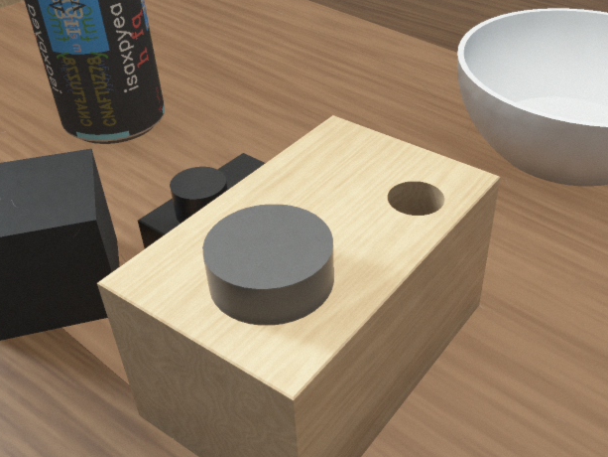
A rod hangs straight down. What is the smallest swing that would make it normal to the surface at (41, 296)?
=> 90°
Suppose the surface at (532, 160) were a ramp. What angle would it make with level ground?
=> 59°
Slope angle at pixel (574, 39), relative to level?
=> 75°
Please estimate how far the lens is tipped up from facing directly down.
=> 51°
